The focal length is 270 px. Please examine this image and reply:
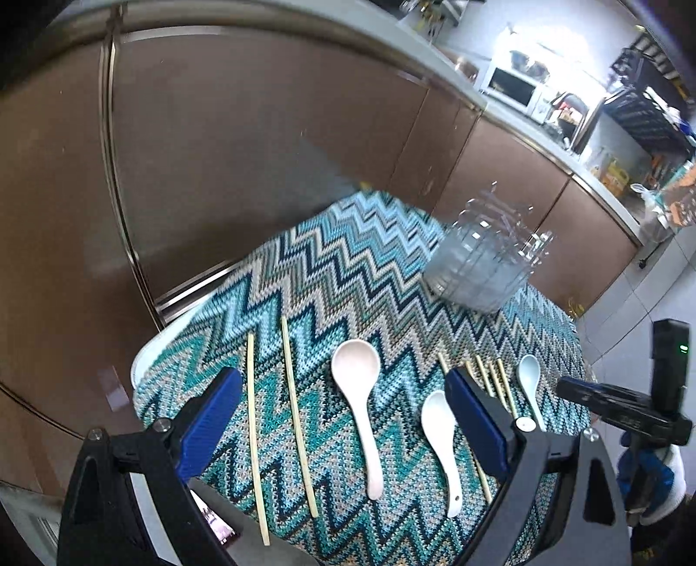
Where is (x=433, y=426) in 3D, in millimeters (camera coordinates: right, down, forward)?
(86, 129, 225)

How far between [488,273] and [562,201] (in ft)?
2.925

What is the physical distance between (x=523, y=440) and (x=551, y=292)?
126.6cm

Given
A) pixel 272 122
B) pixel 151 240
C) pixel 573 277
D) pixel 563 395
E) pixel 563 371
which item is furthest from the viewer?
pixel 573 277

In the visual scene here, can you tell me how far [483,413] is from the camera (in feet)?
0.264

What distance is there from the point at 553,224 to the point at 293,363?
1147 millimetres

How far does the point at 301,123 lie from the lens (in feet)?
0.925

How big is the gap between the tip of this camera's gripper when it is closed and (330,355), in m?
0.136

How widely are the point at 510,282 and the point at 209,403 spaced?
37.3cm

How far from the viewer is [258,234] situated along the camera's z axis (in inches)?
14.58

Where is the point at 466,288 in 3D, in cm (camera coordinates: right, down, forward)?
(16.9, -0.7, 34.3)

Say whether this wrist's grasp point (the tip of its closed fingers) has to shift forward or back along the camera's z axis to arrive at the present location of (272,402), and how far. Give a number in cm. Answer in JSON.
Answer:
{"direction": "forward", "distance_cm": 8.3}

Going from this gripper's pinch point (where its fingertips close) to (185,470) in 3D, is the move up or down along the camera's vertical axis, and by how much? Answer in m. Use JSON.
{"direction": "down", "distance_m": 0.019}

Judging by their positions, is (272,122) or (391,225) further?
(391,225)

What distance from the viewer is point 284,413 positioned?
0.692ft

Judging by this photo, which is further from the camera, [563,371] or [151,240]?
[563,371]

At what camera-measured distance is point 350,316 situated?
30.3 cm

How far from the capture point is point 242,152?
0.248m

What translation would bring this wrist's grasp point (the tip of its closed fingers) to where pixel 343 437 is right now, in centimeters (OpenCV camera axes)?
(0.0, 9.2, 7.9)

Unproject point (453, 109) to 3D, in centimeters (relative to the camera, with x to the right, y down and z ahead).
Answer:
(32.1, -53.8, 59.8)

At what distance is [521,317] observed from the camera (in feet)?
1.327

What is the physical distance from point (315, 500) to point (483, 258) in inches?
12.65

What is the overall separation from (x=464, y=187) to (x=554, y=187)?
417mm

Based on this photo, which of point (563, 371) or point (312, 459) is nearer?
point (312, 459)

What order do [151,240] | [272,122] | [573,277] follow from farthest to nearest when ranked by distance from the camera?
[573,277] → [272,122] → [151,240]

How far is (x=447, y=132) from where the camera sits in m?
0.681

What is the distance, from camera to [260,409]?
0.677 ft
